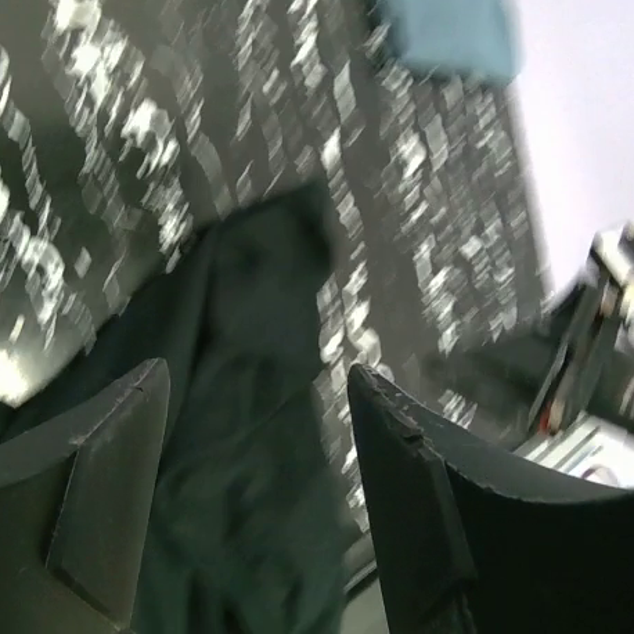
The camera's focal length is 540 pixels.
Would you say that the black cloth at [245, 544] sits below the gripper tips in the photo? Yep.
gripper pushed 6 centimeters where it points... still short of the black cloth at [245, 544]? Nope.
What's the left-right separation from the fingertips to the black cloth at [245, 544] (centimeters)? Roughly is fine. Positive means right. -1
